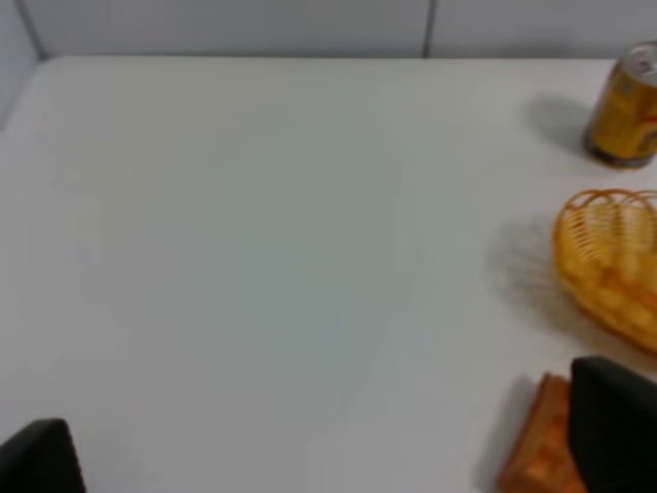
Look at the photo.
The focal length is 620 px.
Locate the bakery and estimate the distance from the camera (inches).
Not in view.

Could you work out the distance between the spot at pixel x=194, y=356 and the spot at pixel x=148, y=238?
4.5 in.

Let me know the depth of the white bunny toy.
Not found.

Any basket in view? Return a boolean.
True

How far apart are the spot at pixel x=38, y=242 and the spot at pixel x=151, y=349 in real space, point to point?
5.4 in.

